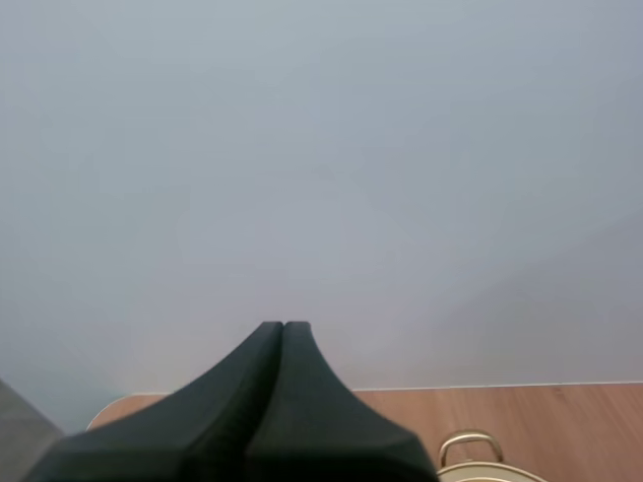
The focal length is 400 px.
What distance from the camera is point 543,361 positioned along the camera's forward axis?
1.405 ft

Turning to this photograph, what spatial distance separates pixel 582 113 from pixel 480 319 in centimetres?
21.1

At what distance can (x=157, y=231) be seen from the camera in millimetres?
340

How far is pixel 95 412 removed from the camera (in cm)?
54.2

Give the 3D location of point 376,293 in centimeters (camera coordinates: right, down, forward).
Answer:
(5.2, 5.1, 37.8)

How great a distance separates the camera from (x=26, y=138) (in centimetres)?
29.0

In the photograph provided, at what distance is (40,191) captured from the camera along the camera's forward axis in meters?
0.319

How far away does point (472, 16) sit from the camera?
0.233 m

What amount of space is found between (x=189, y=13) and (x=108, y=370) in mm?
422

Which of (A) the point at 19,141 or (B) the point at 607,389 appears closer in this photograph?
(A) the point at 19,141

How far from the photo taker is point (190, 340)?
433 millimetres

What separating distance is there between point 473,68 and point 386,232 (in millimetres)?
139

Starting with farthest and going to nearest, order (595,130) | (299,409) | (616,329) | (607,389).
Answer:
(607,389)
(616,329)
(595,130)
(299,409)

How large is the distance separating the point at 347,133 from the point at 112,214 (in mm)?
207

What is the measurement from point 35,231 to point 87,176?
0.292ft

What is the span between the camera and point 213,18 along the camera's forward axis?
238 mm

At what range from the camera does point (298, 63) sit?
0.252m

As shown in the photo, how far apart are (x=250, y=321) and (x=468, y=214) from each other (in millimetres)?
237

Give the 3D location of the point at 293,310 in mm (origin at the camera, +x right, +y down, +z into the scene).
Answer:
(-28, 69, 396)

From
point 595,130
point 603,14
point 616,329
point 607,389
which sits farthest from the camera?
point 607,389

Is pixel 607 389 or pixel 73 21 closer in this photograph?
pixel 73 21

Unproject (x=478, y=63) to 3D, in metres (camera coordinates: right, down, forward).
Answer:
(0.100, -0.113, 0.248)

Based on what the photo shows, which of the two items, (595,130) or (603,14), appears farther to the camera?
(595,130)
